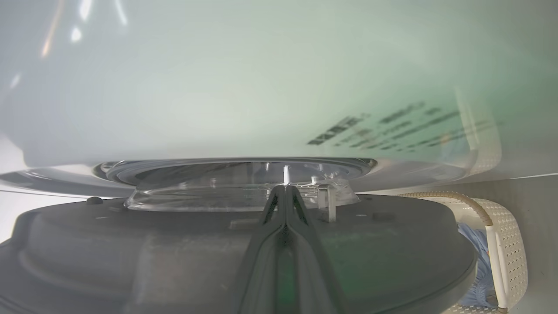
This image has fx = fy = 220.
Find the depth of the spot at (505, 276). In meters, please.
0.299 m or so.
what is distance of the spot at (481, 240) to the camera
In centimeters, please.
It's roughly 36.9 cm from the lens.
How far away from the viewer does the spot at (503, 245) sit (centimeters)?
That's 31.6 cm.
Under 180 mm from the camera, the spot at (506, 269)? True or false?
false
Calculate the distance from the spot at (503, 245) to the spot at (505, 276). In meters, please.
My estimate is 0.045 m.
